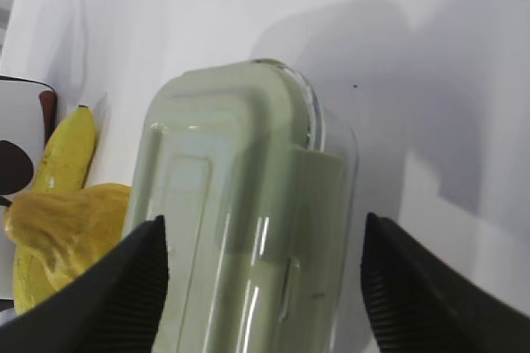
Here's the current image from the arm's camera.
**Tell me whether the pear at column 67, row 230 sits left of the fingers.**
yes

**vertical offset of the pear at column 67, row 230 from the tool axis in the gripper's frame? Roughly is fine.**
0.07 m down

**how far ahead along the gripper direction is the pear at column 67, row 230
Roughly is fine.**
0.11 m

